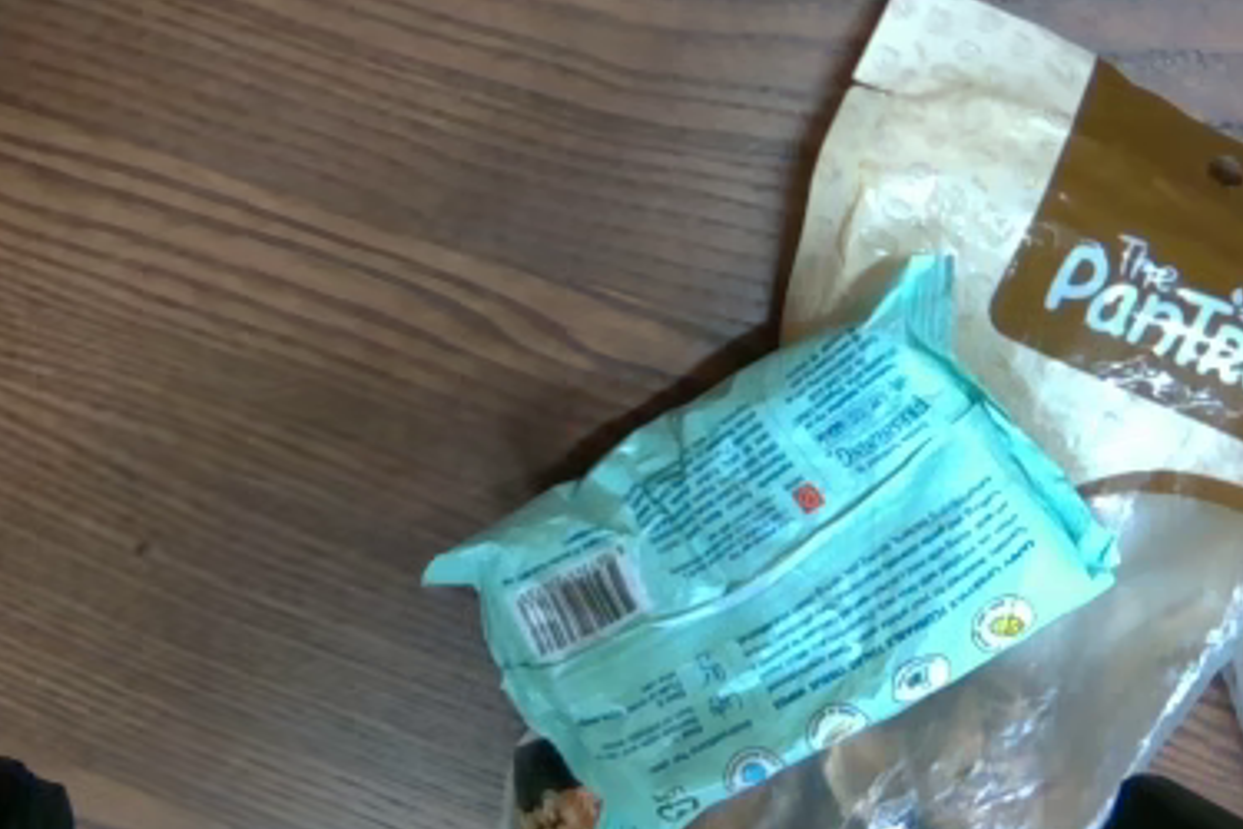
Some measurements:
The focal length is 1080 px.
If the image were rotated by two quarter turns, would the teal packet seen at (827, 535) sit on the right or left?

left

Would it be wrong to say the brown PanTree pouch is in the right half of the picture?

no

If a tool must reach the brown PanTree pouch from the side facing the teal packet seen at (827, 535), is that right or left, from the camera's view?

left

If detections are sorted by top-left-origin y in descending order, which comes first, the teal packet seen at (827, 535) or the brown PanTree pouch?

the teal packet

